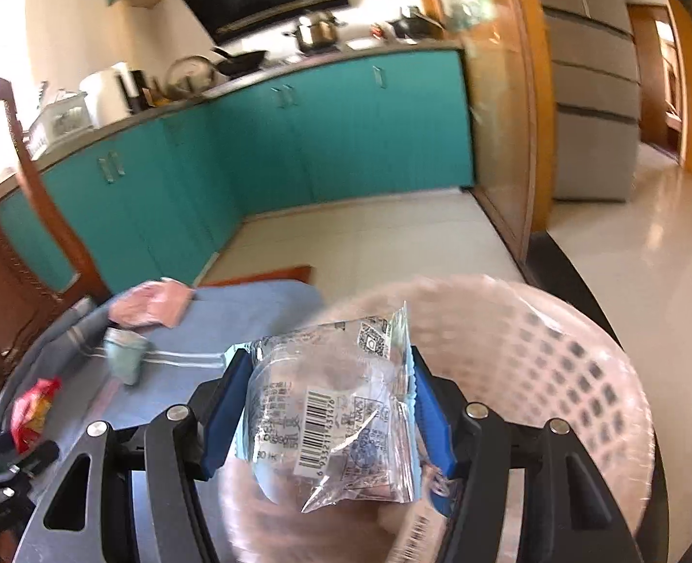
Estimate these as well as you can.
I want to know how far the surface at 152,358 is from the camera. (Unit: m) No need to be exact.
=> Approx. 0.30 m.
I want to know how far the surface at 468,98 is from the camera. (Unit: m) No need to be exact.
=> Approx. 1.15 m.
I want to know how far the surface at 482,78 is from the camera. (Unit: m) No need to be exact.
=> Approx. 0.91 m.
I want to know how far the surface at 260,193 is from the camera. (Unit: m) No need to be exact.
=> Approx. 1.53 m.
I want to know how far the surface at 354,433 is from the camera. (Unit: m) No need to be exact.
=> Approx. 0.09 m.
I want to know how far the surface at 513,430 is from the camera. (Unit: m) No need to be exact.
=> Approx. 0.07 m.
